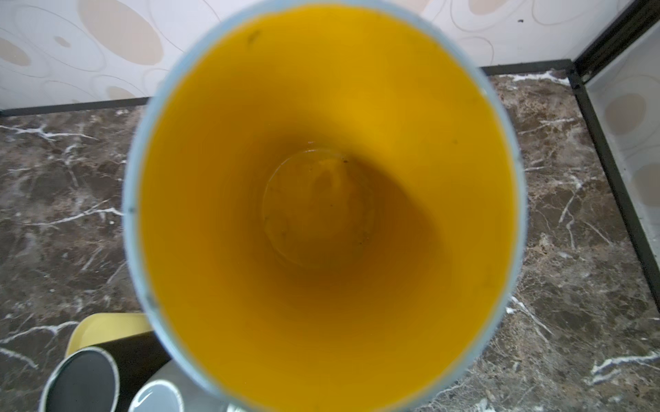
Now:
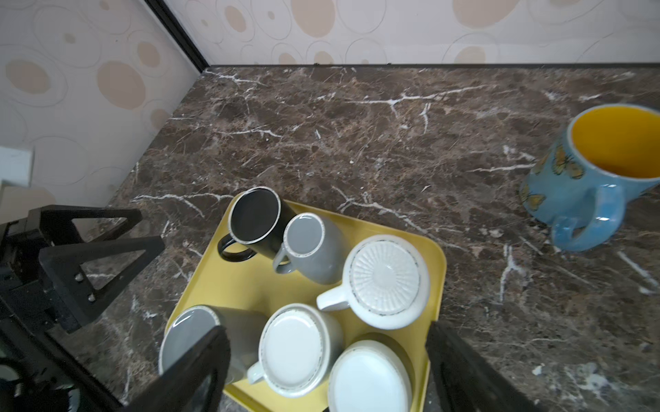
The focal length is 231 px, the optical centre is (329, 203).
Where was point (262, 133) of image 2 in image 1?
[103, 214]
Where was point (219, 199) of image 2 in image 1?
[56, 331]
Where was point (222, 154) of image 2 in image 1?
[47, 259]
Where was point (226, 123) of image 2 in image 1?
[43, 208]
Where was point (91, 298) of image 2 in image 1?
moved
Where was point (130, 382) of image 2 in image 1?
out of view
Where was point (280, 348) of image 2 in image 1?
out of view
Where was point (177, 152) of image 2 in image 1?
out of view
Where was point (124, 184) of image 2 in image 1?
out of view
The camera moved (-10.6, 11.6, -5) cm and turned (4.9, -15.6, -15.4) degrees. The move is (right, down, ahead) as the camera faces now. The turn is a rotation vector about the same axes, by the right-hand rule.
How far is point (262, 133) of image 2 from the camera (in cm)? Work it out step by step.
Match in image 1: (103, 214)
Lens distortion: small
Corrected for the turn = (103, 214) rotated by (-4.9, 15.6, 15.4) degrees = (204, 188)
Disparity in x = 204 - 262 = -58 px
Pixels from centre = 204 - 329 = -125 px
Depth = (focal length × move right - pixels from centre × move ahead) / disparity = (231 × (-10.6) - (-125) × (-5)) / (-58) = (-2448.6 - 625) / (-58) = -3073.6 / (-58) = 53.0 cm
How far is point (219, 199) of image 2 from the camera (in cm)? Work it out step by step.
Match in image 1: (56, 331)
Lens distortion: small, but non-square pixels can throw off triangulation
Depth ≈ 47.4 cm
